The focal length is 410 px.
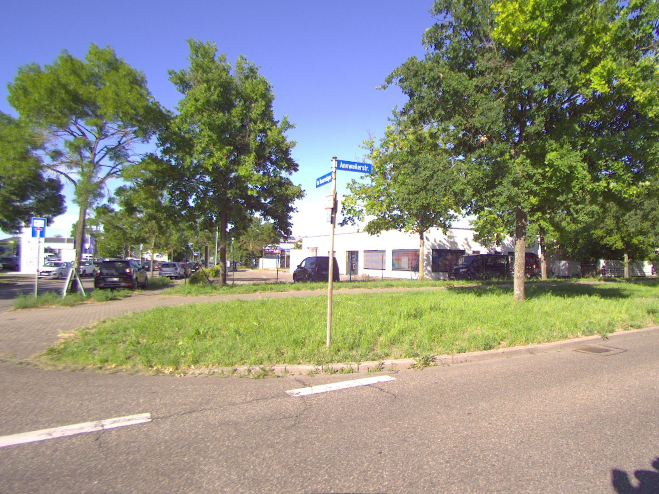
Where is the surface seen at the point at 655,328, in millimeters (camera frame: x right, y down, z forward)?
(7582, 1812, 9033)

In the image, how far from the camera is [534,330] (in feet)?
24.9

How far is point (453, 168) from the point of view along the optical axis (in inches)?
437

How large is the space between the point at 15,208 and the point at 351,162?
28.7 metres

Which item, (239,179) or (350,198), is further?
(350,198)

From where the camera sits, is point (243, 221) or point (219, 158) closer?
point (219, 158)

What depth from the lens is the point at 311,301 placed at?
39.5 ft

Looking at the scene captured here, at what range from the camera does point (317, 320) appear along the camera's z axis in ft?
27.3

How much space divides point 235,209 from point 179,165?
300 centimetres

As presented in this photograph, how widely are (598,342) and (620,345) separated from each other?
0.35m

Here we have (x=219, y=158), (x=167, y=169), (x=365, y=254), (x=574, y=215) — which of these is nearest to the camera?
(x=219, y=158)

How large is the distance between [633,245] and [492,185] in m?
39.8

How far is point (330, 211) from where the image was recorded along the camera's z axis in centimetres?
636

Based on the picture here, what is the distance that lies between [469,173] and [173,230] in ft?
74.8

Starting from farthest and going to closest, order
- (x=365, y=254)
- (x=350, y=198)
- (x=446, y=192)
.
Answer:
1. (x=365, y=254)
2. (x=350, y=198)
3. (x=446, y=192)

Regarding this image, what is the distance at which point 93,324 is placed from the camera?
9.40 metres

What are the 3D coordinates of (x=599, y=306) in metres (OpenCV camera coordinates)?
(7.85, 1.65, 11.38)

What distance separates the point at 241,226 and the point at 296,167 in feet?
15.0

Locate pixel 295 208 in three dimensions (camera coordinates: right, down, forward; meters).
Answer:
(-1.62, -1.77, 19.41)

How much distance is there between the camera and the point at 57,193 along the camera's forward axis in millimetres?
29747

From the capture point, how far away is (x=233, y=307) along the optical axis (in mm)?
11083

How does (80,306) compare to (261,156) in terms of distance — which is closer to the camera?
(80,306)

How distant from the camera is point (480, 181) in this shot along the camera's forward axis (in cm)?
1125
